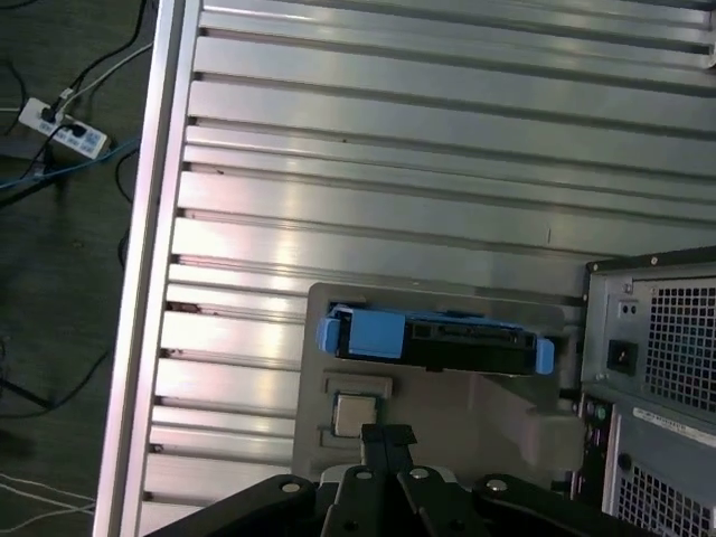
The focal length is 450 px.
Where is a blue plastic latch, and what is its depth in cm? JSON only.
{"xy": [376, 330], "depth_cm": 21.8}
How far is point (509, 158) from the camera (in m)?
0.39
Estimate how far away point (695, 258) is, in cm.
26.2
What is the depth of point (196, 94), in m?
0.38
